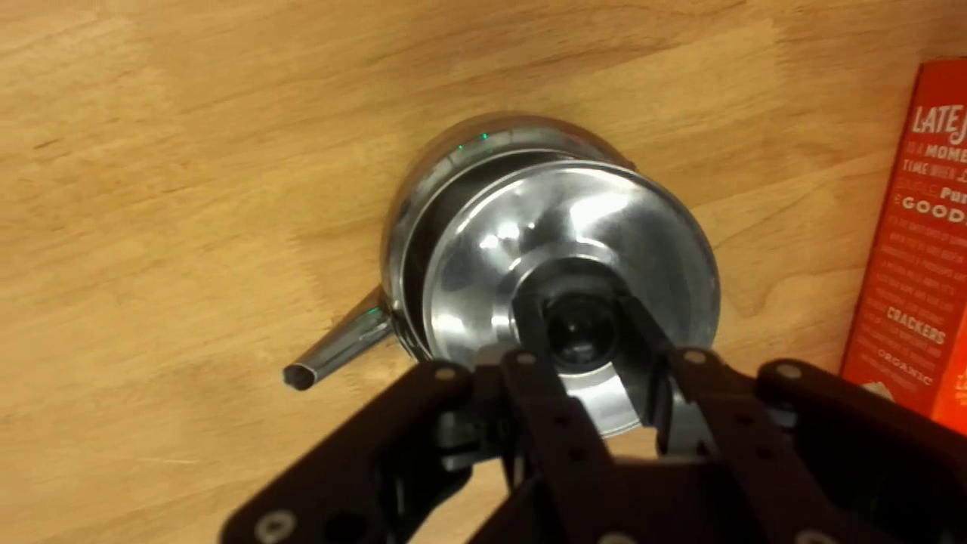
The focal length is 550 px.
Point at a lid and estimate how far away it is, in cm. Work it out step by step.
Location: (572, 210)
Edge pixels: (428, 268), (710, 247)
Apparent size = sqrt((710 - 428)^2 + (268 - 247)^2) = 283 px
Real size: about 9.0 cm
Depth = focal length * real size / apparent size = 550 * 9.0 / 283 = 17.5 cm
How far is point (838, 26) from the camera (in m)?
0.26
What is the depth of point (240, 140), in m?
0.25
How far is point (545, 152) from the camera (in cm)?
18.2
